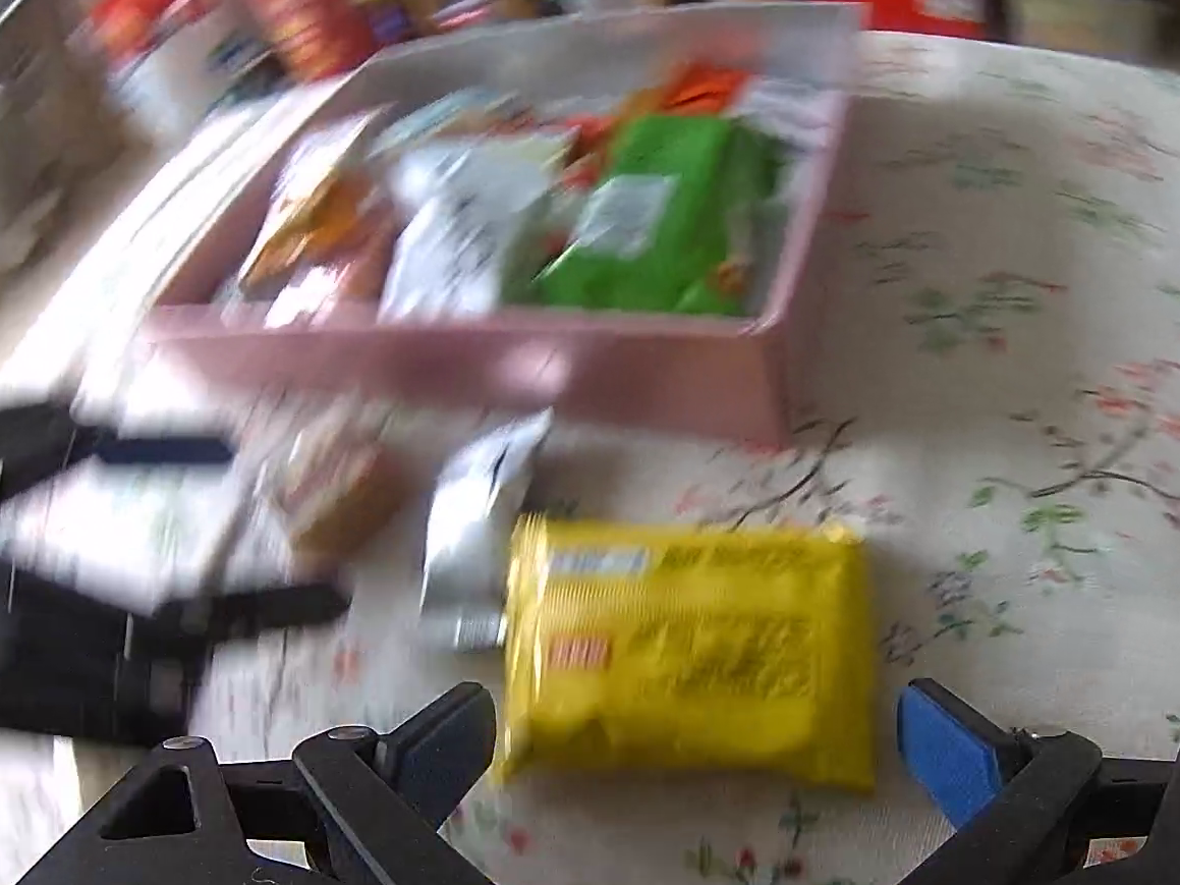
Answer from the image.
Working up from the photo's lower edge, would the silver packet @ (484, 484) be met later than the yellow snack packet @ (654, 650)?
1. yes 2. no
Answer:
1
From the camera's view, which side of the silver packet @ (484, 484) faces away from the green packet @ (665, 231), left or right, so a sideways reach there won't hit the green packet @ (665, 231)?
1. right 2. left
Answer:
2
